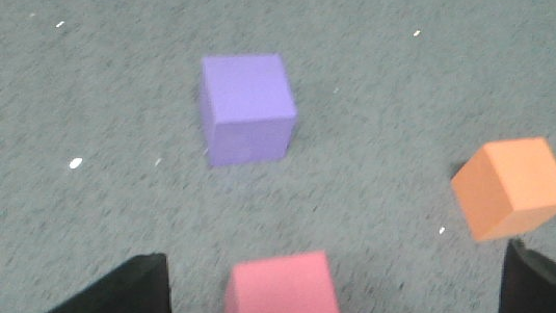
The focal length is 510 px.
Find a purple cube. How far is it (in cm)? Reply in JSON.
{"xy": [245, 102], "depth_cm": 37.3}
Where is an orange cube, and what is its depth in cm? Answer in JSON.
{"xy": [511, 187], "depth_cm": 39.1}
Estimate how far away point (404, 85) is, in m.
0.508
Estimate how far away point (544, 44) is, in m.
0.602
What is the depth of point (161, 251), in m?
0.360
